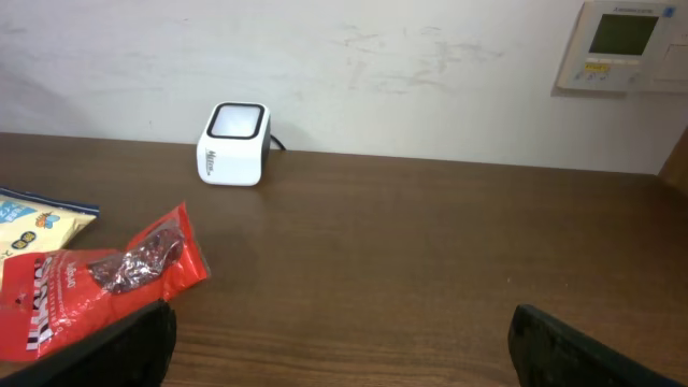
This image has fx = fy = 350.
Q1. Suppose someone pokes the red snack packet near x=72, y=290 so it slides left in the picture; does it go away from the centre or toward the centre of the frame?
A1. away from the centre

Q2. If detections are sorted by top-left-origin y in ascending order, which comes first, the yellow packet near x=41, y=220 or the red snack packet near x=72, y=290?
A2. the yellow packet

Q3. If you kept only the pixel columns with index below width / 2, would the red snack packet near x=72, y=290 still be visible?
A3. yes

